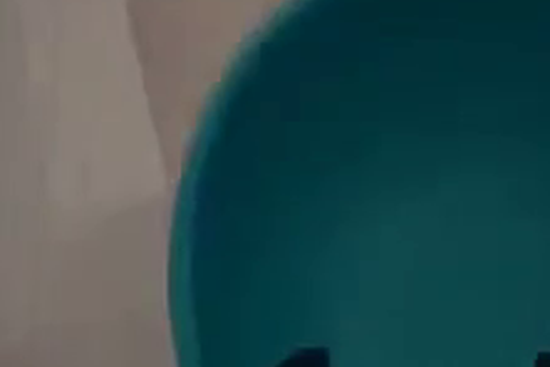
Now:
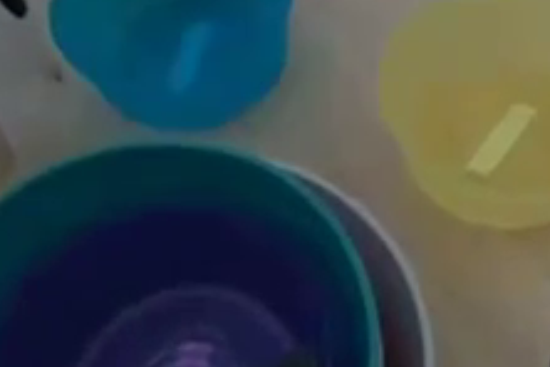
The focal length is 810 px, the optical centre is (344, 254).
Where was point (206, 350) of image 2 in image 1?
out of view
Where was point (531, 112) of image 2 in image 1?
out of view
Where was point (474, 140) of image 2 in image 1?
out of view
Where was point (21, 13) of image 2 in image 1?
out of view
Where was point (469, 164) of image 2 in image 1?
out of view
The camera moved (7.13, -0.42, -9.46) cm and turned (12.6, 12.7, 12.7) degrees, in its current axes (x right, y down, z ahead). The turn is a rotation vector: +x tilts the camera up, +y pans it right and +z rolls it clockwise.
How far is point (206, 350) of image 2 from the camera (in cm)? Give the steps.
Same point in image 1: out of view, so can't triangulate
Depth by eye ≈ 30.3 cm
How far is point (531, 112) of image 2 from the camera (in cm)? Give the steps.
Same point in image 1: out of view, so can't triangulate
Depth by eye ≈ 38.9 cm
